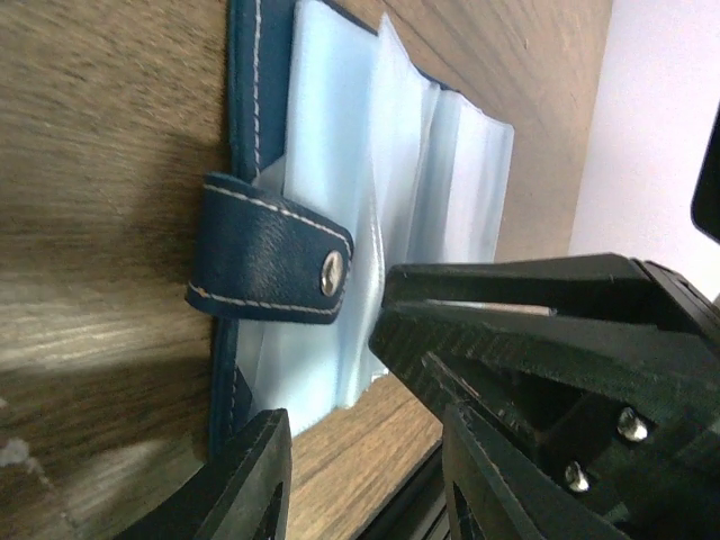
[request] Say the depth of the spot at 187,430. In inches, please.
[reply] 3.4
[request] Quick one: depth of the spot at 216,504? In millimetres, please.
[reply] 57
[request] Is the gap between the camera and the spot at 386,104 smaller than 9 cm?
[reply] no
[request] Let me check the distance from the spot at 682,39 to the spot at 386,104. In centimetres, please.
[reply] 71.9
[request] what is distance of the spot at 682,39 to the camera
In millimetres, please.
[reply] 606
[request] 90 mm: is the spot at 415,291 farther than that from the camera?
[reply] yes
